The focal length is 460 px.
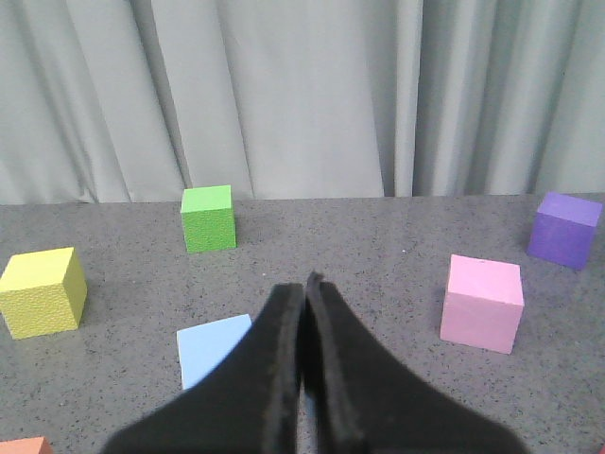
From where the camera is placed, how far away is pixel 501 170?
2.263 feet

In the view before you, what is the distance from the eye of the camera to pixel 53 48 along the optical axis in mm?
607

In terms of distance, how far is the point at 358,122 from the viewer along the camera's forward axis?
0.642 meters

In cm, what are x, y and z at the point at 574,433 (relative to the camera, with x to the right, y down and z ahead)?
(20.9, 17.5, 35.9)

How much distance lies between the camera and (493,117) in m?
0.674

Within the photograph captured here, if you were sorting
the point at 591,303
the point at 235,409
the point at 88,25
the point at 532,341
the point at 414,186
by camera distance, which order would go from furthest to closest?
the point at 414,186
the point at 88,25
the point at 591,303
the point at 532,341
the point at 235,409

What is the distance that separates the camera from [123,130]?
638 millimetres

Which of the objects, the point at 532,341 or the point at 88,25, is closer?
the point at 532,341

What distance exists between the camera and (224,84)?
24.00 inches

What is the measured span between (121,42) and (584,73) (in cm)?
60.9

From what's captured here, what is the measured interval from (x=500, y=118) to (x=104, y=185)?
587 millimetres

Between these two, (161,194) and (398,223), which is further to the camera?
(161,194)

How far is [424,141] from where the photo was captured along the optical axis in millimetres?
695

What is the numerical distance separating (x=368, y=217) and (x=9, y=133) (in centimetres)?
51.3

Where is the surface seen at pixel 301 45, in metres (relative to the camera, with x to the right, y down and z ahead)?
(-0.003, -0.207, 0.600)

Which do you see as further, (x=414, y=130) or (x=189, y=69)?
(x=414, y=130)

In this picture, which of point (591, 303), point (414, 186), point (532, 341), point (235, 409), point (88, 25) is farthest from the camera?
point (414, 186)

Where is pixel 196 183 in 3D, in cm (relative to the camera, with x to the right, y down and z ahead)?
(-15.7, -3.2, 67.9)

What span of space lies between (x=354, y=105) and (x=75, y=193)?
43.2 centimetres

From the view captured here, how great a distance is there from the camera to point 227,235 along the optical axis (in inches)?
22.79

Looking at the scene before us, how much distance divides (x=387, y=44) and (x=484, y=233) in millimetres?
276

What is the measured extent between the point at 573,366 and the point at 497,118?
370mm

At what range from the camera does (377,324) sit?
0.467 metres
